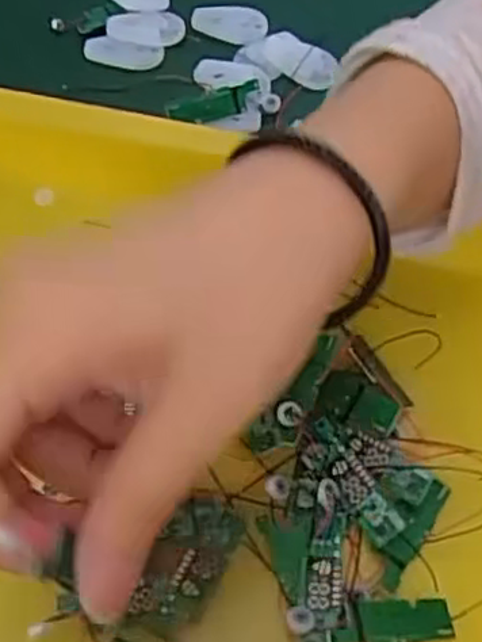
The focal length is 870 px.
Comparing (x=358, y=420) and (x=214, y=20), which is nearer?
(x=358, y=420)

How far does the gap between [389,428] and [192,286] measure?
0.13 metres

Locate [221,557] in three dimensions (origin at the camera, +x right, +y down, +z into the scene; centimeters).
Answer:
(-0.6, 7.3, 27.4)

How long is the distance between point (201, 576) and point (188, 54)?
23.9 cm

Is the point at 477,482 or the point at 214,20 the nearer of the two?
the point at 477,482

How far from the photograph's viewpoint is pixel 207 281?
19.3cm

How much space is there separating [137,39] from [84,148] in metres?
0.09

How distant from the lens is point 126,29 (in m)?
0.40

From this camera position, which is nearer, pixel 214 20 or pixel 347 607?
pixel 347 607

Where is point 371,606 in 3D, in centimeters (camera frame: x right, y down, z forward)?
(3.9, 8.5, 26.7)

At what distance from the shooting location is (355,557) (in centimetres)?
27.9

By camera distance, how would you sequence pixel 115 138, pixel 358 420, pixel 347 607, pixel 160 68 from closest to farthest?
pixel 347 607, pixel 358 420, pixel 115 138, pixel 160 68

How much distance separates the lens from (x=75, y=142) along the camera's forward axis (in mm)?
338

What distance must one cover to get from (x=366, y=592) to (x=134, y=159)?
0.591ft

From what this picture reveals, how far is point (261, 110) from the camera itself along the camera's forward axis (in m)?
0.38

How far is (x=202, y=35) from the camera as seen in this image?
1.338 feet

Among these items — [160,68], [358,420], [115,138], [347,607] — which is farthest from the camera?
[160,68]

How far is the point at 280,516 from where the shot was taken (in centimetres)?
28.7

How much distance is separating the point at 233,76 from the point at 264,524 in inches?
8.17

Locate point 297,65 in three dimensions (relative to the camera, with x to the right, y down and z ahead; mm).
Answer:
(26, -117, 393)

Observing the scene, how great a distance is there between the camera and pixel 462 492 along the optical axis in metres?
0.28

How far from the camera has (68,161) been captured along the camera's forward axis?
1.120 feet

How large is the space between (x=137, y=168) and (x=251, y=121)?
0.06 meters
